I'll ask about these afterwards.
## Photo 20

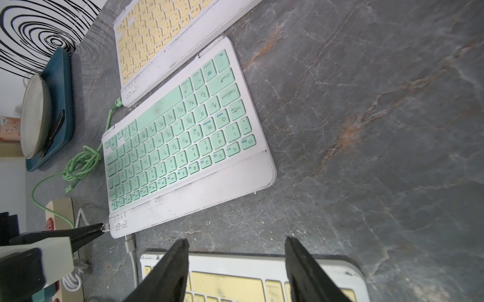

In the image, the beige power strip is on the left.
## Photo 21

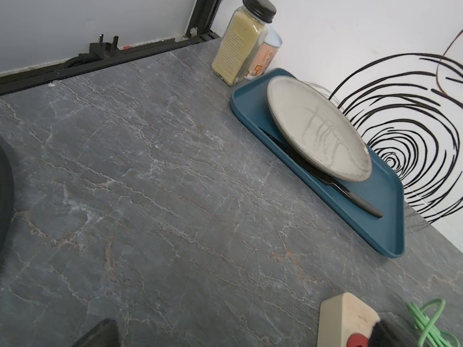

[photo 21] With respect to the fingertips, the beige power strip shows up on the right side of the frame.
